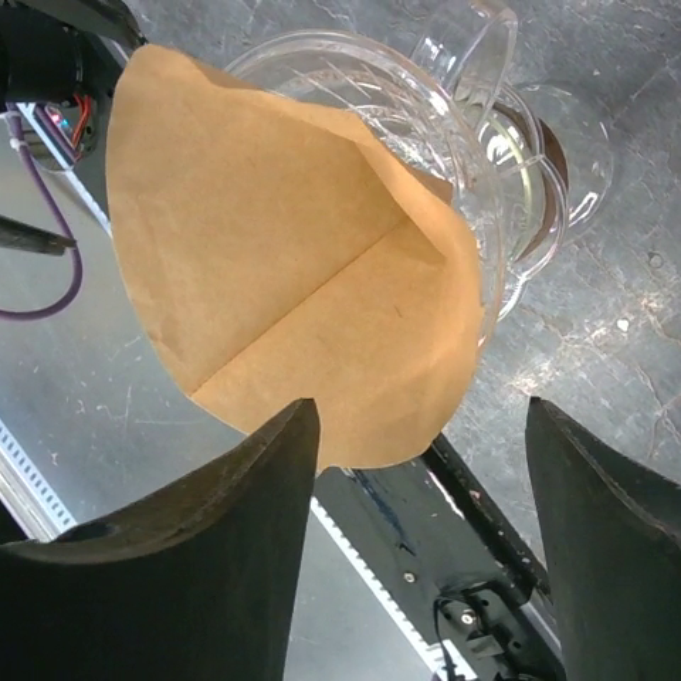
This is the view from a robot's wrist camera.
Does the brown paper coffee filter at <295, 244> lie on the left-hand or right-hand side of the gripper?
It's left for the brown paper coffee filter at <295, 244>.

How much does the wrist need to advance for the fingertips to be even with the brown paper coffee filter at <295, 244>?
0.058 m more.

